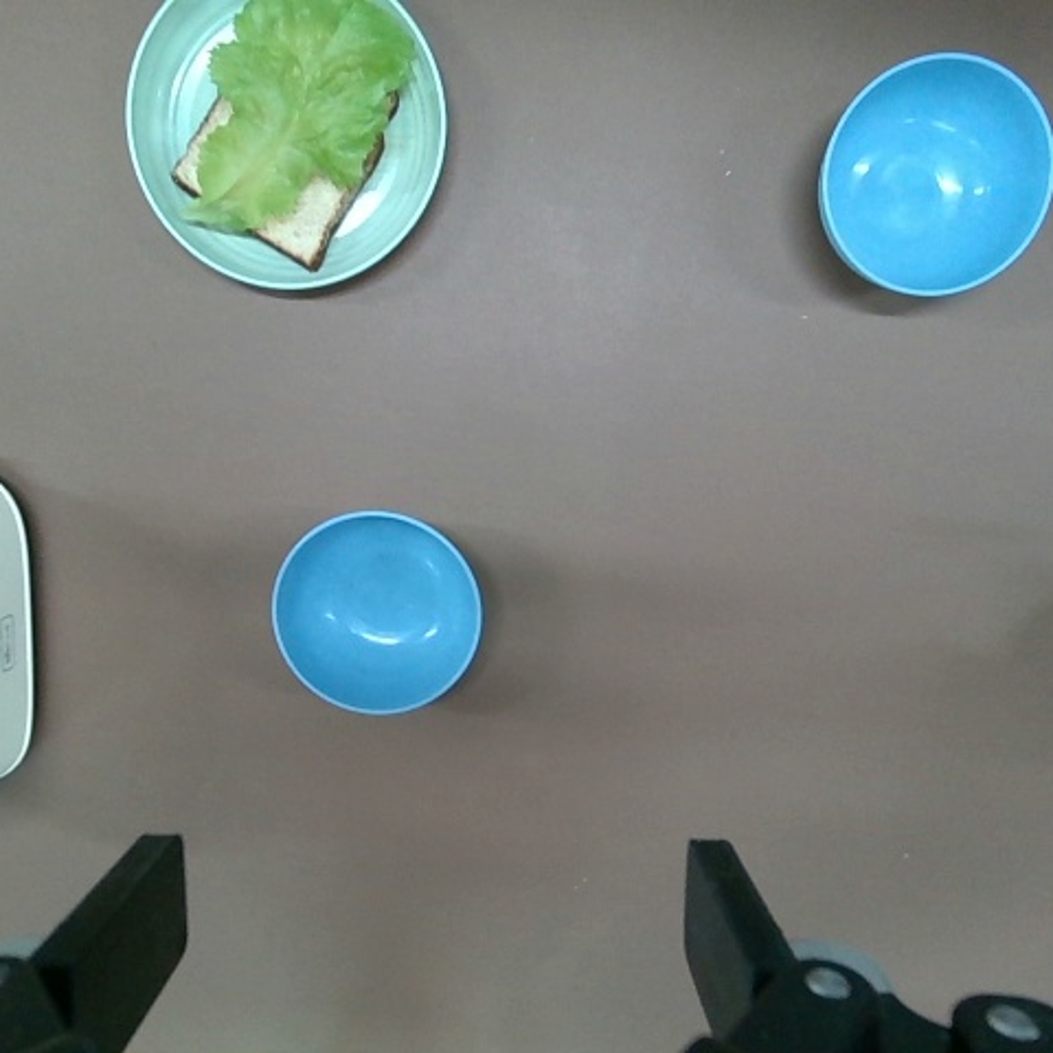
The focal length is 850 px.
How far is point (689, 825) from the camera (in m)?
0.62
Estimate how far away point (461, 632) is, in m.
0.57
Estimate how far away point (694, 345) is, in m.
0.56
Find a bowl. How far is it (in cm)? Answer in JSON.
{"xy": [937, 174], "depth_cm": 52.5}
